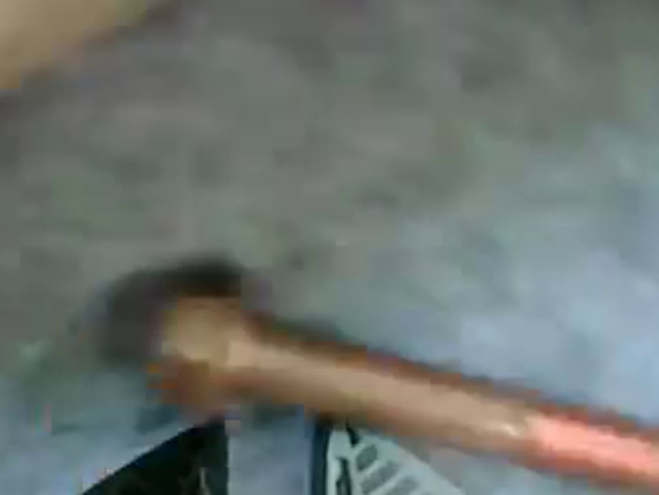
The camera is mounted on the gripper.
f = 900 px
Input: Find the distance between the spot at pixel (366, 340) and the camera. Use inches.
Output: 4.5 in.
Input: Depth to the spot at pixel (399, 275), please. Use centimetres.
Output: 11.1 cm.
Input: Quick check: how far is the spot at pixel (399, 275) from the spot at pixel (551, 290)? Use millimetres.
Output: 19 mm.
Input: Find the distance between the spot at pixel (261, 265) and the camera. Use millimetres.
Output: 111 mm.
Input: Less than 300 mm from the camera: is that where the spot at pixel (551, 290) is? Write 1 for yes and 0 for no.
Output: 1
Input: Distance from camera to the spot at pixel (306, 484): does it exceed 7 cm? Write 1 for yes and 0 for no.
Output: 1
